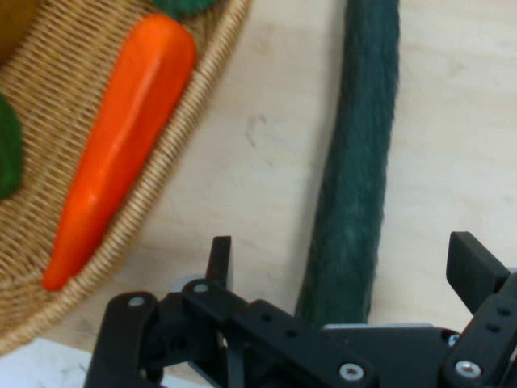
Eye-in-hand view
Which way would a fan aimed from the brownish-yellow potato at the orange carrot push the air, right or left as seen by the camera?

right

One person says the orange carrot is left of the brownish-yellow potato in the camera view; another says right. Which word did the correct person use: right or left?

right

